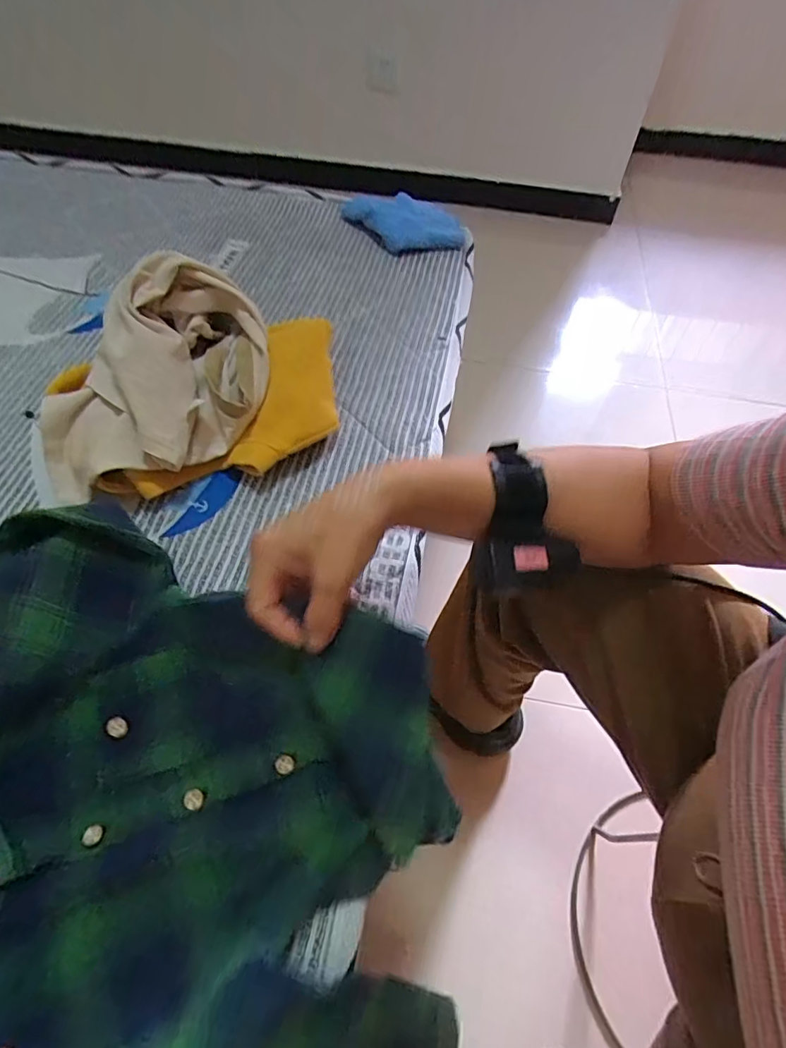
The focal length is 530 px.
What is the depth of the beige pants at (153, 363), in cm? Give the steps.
Edges: (210, 266), (57, 505)
Physical size ≈ 24.1 cm
Size in pixels = √((210 - 57)² + (505 - 266)²) = 284 px
Distance = focal length · physical size / size in pixels = 530 · 24.1 / 284 = 45.0 cm
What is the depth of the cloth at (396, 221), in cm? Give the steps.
Edges: (347, 222), (455, 217)
Physical size ≈ 15.5 cm
Size in pixels = √((455 - 347)² + (222 - 217)²) = 108 px
Distance = focal length · physical size / size in pixels = 530 · 15.5 / 108 = 76.1 cm
